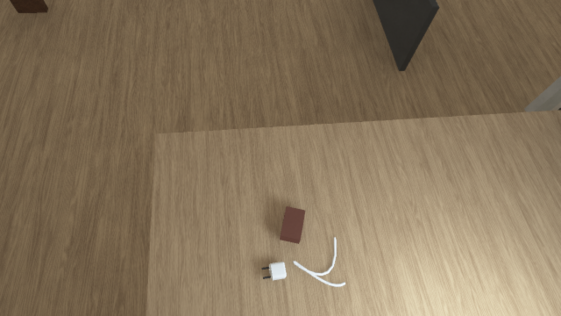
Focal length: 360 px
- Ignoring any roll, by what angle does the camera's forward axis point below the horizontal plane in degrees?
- 61 deg
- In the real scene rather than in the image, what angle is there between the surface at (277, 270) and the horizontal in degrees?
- 1 deg
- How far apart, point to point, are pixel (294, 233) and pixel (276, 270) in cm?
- 8.6 centimetres
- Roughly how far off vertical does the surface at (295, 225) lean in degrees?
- 90 deg
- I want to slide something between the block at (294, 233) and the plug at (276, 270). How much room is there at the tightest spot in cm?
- 5.0 centimetres
